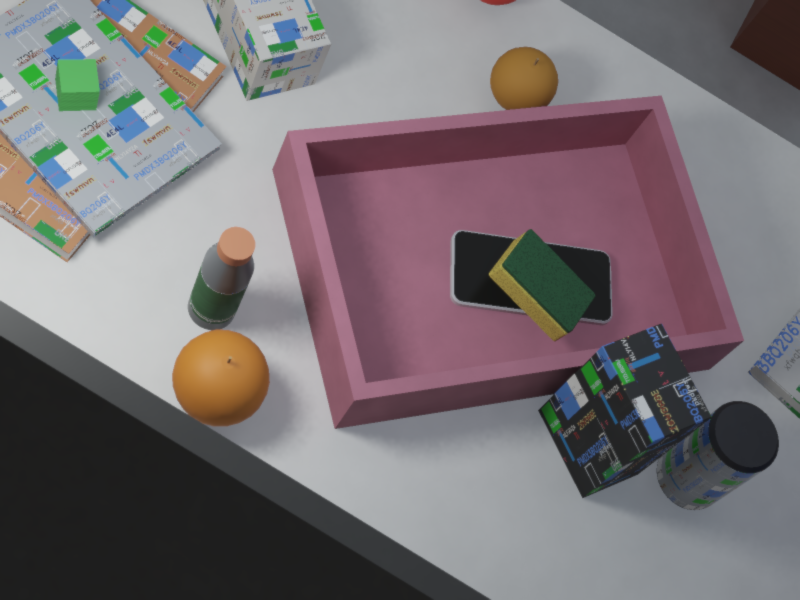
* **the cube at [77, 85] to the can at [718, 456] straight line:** 65 centimetres
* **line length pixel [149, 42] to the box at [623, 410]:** 56 centimetres
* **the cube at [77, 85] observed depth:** 144 centimetres
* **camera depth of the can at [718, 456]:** 140 centimetres
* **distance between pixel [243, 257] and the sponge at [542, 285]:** 30 centimetres
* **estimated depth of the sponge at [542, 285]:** 149 centimetres
